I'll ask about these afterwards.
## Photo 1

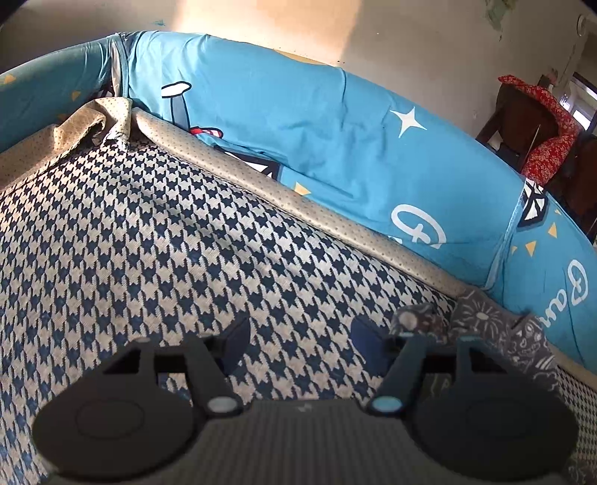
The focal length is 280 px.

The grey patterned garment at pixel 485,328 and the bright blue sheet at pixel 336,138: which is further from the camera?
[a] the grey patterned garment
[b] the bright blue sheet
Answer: b
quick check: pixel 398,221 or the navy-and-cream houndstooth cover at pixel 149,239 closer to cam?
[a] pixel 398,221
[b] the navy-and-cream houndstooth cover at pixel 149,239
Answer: b
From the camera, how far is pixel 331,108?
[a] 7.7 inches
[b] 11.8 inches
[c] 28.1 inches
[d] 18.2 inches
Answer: b
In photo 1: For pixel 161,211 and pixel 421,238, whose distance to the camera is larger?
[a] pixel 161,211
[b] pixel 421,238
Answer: b
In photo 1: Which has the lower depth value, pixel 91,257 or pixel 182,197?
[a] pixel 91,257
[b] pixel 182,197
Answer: a
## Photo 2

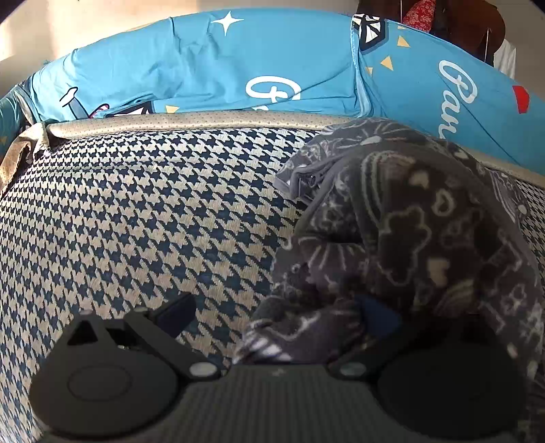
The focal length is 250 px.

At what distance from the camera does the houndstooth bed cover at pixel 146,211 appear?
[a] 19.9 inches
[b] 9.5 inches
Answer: b
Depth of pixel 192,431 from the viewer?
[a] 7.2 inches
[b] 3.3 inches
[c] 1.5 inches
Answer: c
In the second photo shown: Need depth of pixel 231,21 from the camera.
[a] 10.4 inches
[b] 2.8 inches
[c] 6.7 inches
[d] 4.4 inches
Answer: a
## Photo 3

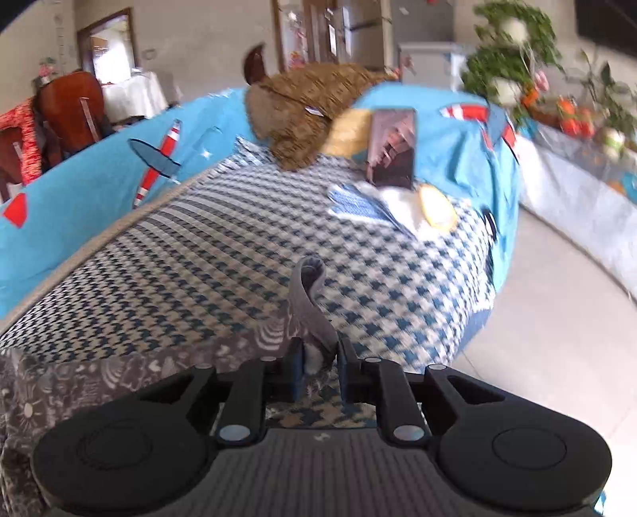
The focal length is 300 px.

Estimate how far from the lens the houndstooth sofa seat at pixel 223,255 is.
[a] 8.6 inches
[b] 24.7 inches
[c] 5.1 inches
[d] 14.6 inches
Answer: d
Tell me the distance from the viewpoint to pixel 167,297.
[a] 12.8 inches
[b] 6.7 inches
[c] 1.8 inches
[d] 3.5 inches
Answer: a
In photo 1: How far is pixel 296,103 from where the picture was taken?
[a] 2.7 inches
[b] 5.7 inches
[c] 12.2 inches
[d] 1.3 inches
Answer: c
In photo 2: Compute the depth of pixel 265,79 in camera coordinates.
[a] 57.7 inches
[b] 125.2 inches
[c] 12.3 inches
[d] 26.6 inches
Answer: c
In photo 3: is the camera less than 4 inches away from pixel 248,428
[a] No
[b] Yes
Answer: b
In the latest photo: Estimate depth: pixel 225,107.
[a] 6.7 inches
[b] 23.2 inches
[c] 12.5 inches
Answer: b
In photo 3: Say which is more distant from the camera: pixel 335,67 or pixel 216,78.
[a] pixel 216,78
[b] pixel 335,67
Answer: a
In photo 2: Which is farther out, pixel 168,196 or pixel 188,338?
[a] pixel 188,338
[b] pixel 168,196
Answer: b
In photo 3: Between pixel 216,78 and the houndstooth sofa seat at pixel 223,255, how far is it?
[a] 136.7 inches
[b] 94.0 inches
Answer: a
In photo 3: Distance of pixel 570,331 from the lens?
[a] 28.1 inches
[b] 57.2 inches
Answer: a
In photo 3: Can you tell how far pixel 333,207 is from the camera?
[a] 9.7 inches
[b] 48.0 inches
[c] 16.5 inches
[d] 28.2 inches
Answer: c
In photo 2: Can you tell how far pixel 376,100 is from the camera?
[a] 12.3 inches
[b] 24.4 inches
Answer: a
